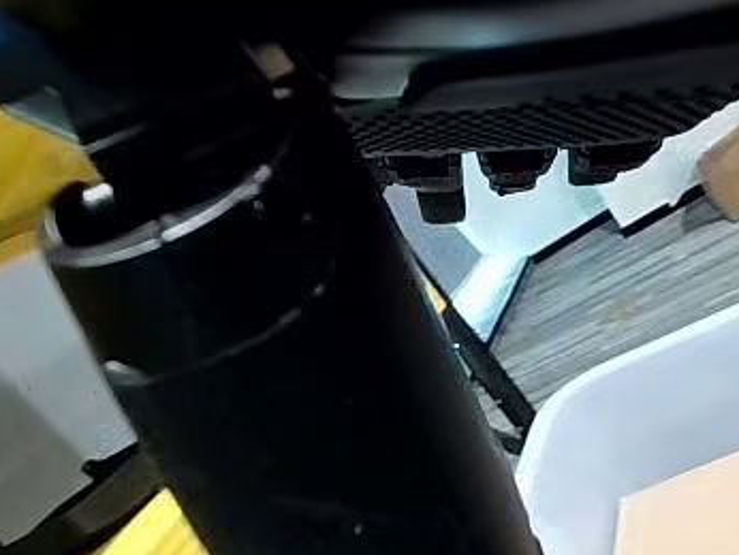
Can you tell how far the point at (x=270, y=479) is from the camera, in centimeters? approximately 6.0 centimeters
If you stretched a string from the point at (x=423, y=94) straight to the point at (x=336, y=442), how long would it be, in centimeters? approximately 3.3 centimeters
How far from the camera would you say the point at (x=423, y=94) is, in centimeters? approximately 6.1 centimeters
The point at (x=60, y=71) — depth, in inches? approximately 2.2 inches
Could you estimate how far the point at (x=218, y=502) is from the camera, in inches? approximately 2.5 inches
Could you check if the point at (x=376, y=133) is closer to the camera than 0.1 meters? yes
